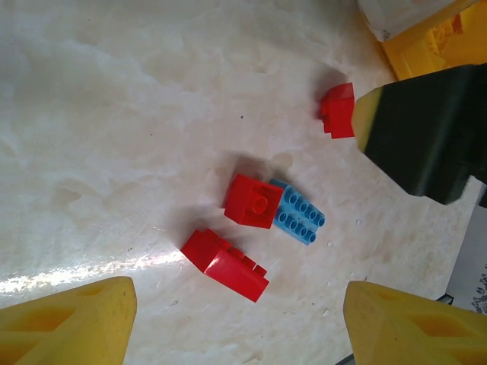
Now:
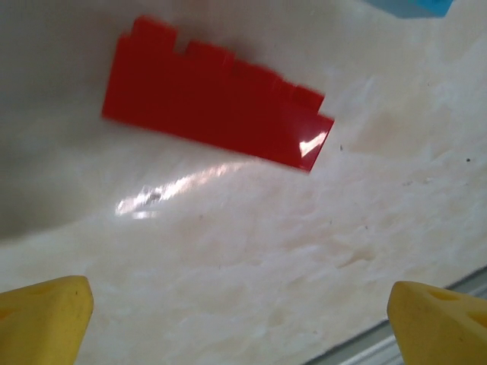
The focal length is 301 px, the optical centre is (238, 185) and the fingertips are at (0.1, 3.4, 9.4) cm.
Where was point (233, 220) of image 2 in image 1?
[203, 322]
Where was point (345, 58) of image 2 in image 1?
[270, 249]
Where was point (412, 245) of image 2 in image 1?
[282, 352]
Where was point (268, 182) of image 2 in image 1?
[226, 302]
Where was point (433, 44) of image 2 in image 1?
[302, 248]
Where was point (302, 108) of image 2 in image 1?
[259, 275]
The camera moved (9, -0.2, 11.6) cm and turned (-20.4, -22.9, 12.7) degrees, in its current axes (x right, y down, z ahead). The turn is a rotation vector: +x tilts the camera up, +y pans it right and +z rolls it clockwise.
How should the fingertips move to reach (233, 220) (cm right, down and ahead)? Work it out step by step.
Match in image 1: (203, 322)
Lens distortion: small
With the camera's turn undone = (203, 322) rotated by (20.4, 22.9, -12.7) degrees = (342, 200)
Disparity in x = 342 − 233 = 109 px
Pixels from centre = 342 − 238 = 104 px
Depth = (focal length × move right − pixels from centre × move ahead) / disparity = (301 × 9 − 104 × 11.6) / 109 = (2709 − 1206.4) / 109 = 1502.6 / 109 = 13.8 cm
Right of the camera = (x − centre x) × depth / focal length = (233 − 238) × 13.8 / 301 = -0.2 cm
Down from the camera = (y − centre y) × depth / focal length = (220 − 185) × 13.8 / 301 = 1.6 cm
From the fingertips = (right, down, depth) − fingertips = (-0.2, 1.6, 13.8) − (0.1, 3.4, 9.4) = (-0.3, -1.8, 4.4) cm
Between the fingers? no
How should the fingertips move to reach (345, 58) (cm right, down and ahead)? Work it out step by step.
Match in image 1: (270, 249)
Lens distortion: small
With the camera's turn undone = (270, 249) rotated by (20.4, 22.9, -12.7) degrees = (407, 117)
Disparity in x = 407 − 345 = 62 px
Pixels from centre = 407 − 238 = 169 px
Depth = (focal length × move right − pixels from centre × move ahead) / disparity = (301 × 9 − 169 × 11.6) / 62 = (2709 − 1960.4) / 62 = 748.6 / 62 = 12.1 cm
Right of the camera = (x − centre x) × depth / focal length = (345 − 238) × 12.1 / 301 = 4.3 cm
Down from the camera = (y − centre y) × depth / focal length = (58 − 185) × 12.1 / 301 = -5.1 cm
From the fingertips = (right, down, depth) − fingertips = (4.3, -5.1, 12.1) − (0.1, 3.4, 9.4) = (4.2, -8.5, 2.7) cm
Between the fingers? no
